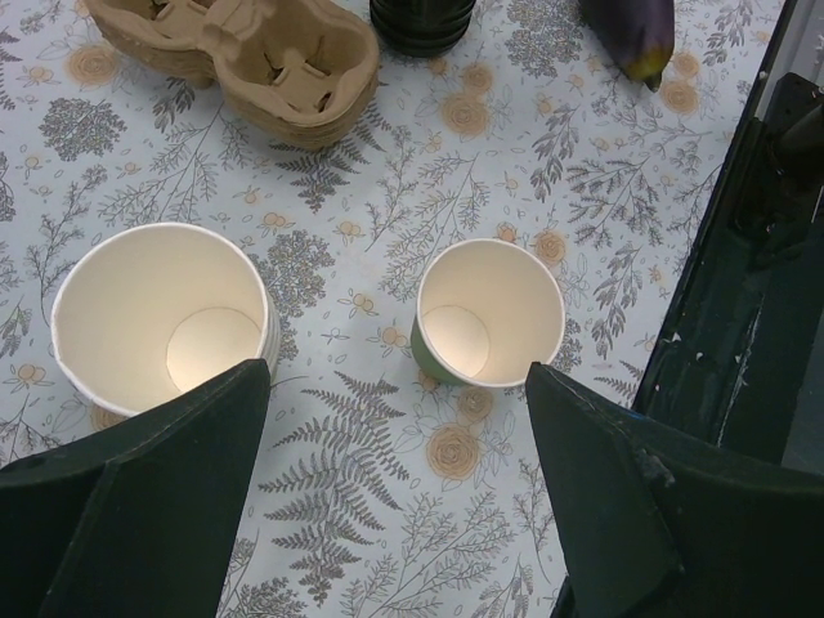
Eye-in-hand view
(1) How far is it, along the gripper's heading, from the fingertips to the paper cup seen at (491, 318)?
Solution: 16.2 cm in the pointing direction.
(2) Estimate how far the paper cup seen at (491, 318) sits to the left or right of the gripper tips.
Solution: Probably 6.8 cm to the right.
